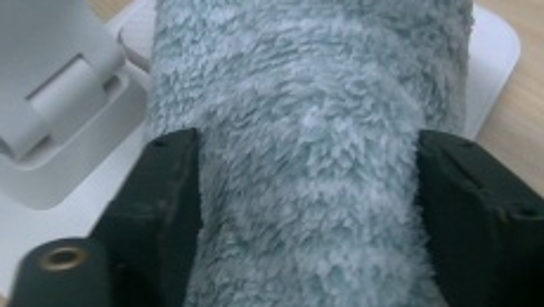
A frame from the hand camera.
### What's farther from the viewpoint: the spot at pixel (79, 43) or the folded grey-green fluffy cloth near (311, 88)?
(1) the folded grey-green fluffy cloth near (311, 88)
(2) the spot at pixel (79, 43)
2

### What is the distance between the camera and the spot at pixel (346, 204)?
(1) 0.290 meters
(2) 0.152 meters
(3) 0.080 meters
3

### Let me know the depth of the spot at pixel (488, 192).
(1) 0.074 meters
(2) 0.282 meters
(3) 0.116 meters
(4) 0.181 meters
1

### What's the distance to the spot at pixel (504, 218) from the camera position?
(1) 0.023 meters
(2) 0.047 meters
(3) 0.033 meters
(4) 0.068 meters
4

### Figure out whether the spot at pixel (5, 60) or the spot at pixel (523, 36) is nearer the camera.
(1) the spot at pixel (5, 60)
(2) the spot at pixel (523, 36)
1

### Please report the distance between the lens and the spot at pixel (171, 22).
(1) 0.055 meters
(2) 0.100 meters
2

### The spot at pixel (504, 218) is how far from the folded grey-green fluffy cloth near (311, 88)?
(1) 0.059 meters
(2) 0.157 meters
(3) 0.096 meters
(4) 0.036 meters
4

